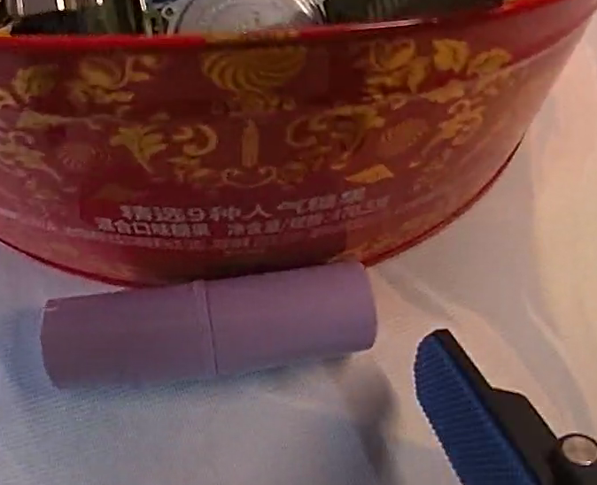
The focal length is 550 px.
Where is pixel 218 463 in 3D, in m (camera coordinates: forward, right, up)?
(0.120, -0.017, -0.052)

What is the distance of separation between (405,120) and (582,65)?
0.156m

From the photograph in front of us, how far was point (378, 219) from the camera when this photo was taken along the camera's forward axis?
0.399ft

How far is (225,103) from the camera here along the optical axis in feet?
0.237

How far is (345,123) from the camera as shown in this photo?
0.269 feet

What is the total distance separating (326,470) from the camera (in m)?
0.122

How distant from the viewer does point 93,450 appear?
117mm

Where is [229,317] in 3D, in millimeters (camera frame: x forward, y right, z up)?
(114, -14, -16)

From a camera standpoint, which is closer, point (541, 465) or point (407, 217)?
point (541, 465)

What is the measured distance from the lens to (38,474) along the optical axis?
112mm

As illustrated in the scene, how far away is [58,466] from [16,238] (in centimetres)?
6.0

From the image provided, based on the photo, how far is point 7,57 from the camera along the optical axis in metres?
0.061

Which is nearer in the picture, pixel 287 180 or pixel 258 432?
pixel 287 180

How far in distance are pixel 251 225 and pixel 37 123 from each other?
0.047 meters

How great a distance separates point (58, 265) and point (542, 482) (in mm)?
124

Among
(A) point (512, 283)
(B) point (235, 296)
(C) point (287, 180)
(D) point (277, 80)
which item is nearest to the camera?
(D) point (277, 80)

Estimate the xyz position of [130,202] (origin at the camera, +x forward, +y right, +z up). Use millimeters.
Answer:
(95, -30, 7)

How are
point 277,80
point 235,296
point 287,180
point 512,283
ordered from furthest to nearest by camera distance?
point 512,283 → point 235,296 → point 287,180 → point 277,80

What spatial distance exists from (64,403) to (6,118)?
0.251ft

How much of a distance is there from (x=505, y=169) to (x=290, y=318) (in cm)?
9.2

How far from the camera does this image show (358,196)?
0.348ft

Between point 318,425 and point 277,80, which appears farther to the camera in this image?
point 318,425

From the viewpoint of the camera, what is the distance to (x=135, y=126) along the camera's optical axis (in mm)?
75
